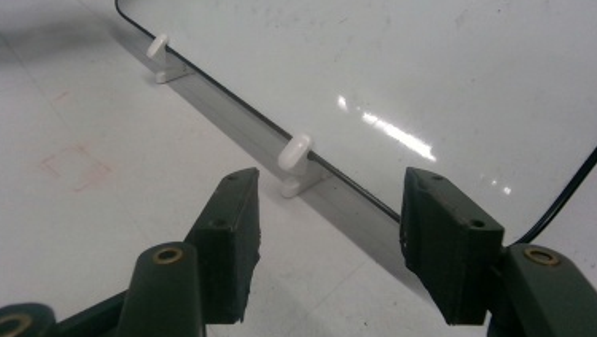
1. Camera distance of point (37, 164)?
about 227 millimeters
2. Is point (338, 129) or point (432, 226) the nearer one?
point (432, 226)
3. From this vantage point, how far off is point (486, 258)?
about 71 millimeters
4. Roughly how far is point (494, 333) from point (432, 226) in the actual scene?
about 26 millimeters
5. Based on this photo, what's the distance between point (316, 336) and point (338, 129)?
about 102 millimeters
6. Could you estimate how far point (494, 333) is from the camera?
about 70 millimeters
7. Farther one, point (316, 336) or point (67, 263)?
point (67, 263)
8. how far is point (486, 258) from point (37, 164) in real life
about 263 millimeters
